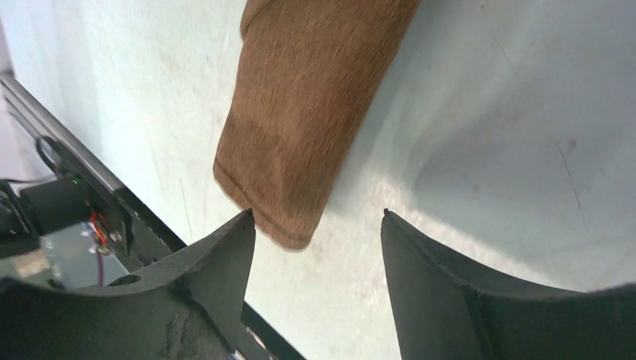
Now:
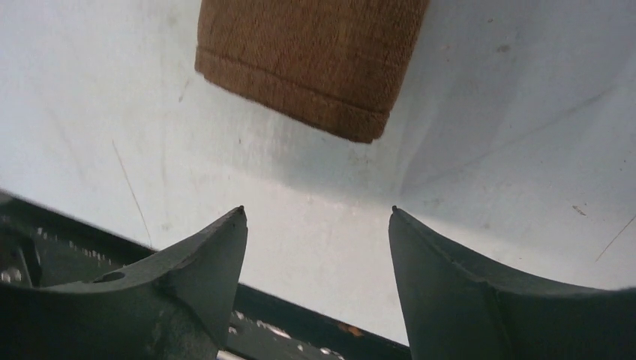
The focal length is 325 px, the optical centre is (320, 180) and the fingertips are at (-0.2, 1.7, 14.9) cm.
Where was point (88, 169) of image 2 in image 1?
[165, 187]
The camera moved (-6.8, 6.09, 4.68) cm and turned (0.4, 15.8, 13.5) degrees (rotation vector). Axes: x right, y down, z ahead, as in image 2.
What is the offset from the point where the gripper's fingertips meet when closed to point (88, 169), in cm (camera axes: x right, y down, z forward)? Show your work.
Same point in image 1: (165, 187)
Lens distortion: small
Without the rotation = (165, 187) rotated by (-0.4, -15.8, -13.5) degrees = (43, 246)
Shift in y = 246 − 169 = 77 px
Pixels from centre = 246 − 180 = 66 px
Depth = (focal length × move down − pixels from centre × move ahead) / shift = (325 × 6.09 − 66 × 4.68) / 77 = (1979.25 − 308.88) / 77 = 1670.37 / 77 = 21.7 cm
Right of the camera ≈ -15.8 cm
Down from the camera ≈ -0.8 cm
Offset = (right, down, depth) − fingertips = (-15.8, -0.8, 21.7) − (-0.2, 1.7, 14.9) = (-15.6, -2.5, 6.8) cm
Between the fingers? no
